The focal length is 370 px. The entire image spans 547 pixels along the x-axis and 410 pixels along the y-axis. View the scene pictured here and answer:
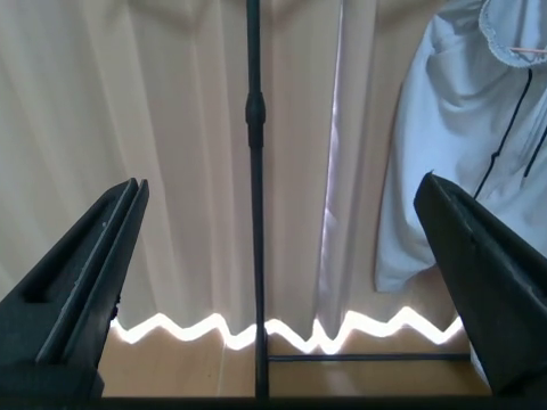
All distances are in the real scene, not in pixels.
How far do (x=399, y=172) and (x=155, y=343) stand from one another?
91.5 cm

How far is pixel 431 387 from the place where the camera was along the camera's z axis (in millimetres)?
1065

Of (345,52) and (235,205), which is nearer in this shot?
(345,52)

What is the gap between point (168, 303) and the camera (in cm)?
117.5

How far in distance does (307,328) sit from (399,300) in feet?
0.971

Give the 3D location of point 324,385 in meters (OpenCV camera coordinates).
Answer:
(0.141, 0.517, 1.071)

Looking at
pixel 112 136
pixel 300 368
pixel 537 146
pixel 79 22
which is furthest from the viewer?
pixel 300 368

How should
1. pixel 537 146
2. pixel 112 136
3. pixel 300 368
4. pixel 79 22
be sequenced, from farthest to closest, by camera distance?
pixel 300 368 → pixel 112 136 → pixel 79 22 → pixel 537 146

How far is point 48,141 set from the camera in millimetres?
818

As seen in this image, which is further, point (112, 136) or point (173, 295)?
point (173, 295)

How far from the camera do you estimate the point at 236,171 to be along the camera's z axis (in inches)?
34.10

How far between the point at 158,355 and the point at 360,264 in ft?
2.239

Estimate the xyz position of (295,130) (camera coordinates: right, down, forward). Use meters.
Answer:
(0.045, -0.165, 0.832)

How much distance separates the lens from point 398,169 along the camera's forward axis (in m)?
0.804

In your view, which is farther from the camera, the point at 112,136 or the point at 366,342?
the point at 366,342

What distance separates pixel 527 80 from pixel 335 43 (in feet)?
1.026

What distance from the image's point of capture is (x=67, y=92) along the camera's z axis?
758 mm

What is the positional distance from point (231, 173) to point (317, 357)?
25.39 inches

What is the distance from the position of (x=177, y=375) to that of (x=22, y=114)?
820mm

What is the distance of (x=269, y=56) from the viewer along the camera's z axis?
2.452 ft

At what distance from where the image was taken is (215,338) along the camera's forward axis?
47.01 inches

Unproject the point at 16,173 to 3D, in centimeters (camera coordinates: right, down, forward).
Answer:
(-63.9, -7.8, 88.1)

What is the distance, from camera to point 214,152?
2.778ft
